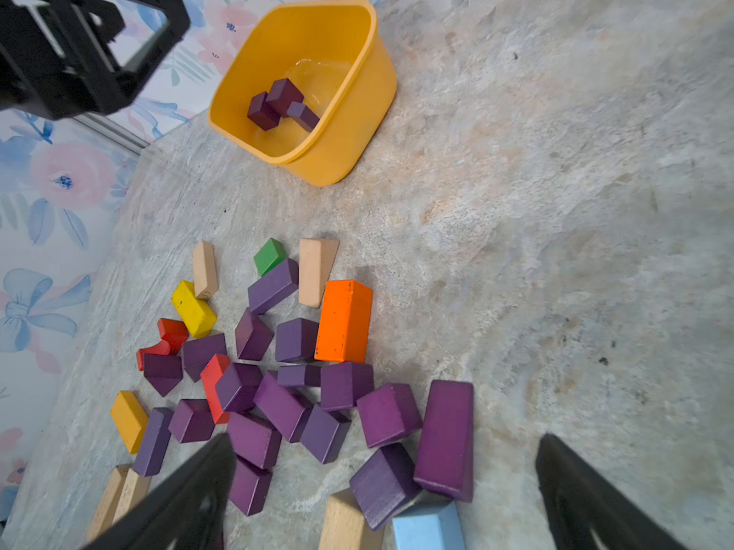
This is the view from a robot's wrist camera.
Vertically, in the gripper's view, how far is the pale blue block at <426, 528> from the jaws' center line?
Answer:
down 11.9cm
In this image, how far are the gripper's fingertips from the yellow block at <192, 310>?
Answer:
39.6cm
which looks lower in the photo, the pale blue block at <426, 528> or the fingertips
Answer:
the pale blue block at <426, 528>
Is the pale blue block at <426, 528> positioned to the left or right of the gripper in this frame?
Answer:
right
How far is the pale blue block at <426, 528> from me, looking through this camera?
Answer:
18.3cm
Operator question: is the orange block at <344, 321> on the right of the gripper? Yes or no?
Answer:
no
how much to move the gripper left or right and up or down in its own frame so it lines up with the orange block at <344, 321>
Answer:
left 4.1cm / down 5.8cm
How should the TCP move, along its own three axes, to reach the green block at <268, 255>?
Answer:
left 14.2cm / down 5.0cm / forward 25.8cm
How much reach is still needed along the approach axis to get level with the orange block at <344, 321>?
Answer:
14.8cm
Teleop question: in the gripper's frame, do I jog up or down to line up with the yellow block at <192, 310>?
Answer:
down
